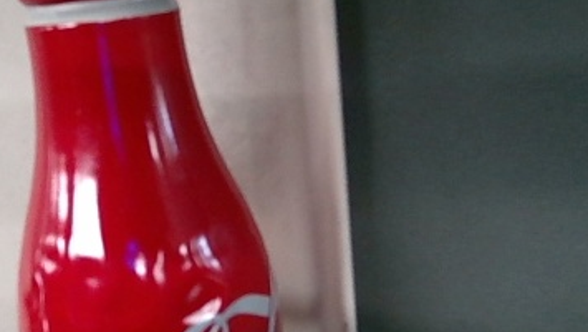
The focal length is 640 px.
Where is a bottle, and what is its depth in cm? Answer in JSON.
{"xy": [151, 327], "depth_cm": 11.2}
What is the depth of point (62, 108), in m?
0.11
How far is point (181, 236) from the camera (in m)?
0.11
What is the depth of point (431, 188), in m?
0.16
